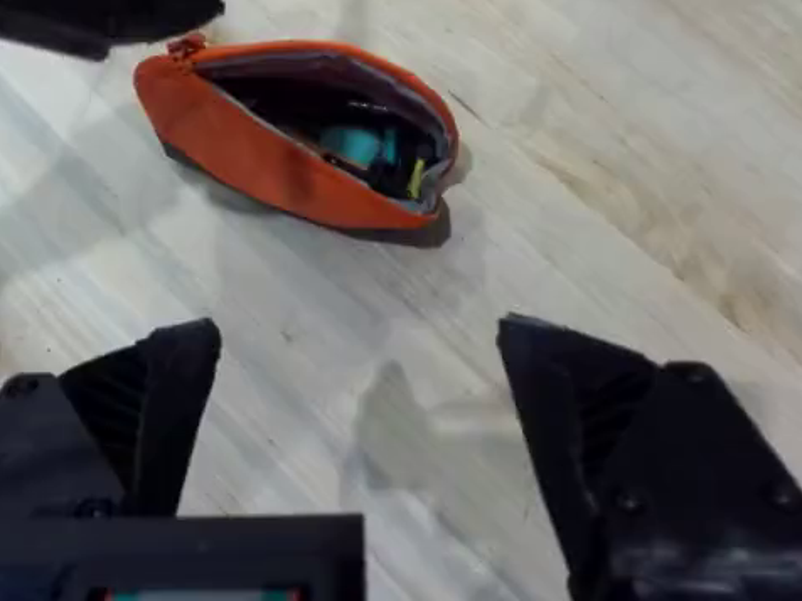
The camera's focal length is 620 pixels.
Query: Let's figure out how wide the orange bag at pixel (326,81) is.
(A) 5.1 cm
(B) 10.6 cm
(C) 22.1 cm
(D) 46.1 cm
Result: (B)
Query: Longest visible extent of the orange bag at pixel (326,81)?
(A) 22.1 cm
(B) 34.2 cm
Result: (A)
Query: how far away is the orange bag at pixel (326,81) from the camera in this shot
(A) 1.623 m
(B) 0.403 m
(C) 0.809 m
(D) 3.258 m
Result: (B)
